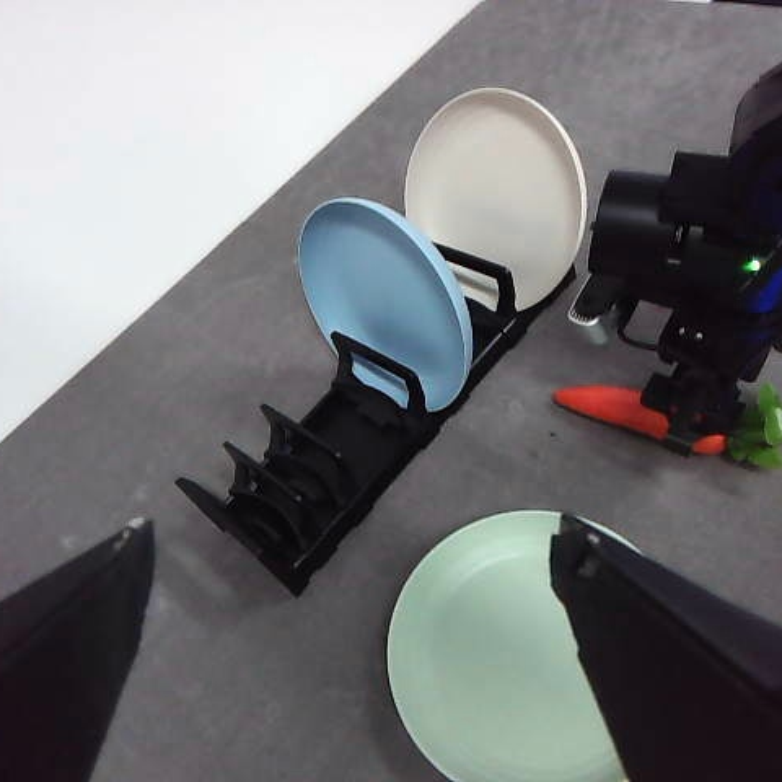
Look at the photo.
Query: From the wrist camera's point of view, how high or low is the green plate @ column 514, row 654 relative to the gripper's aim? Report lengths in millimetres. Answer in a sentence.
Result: Go 289 millimetres down.
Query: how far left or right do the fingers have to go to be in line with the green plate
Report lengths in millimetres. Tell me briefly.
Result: 114 millimetres to the right or so.
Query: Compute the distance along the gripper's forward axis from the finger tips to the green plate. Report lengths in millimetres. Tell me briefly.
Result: 316 millimetres from the fingertips.
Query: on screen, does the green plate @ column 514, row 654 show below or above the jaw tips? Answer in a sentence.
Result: In the camera image, the green plate @ column 514, row 654 is below the jaw tips.
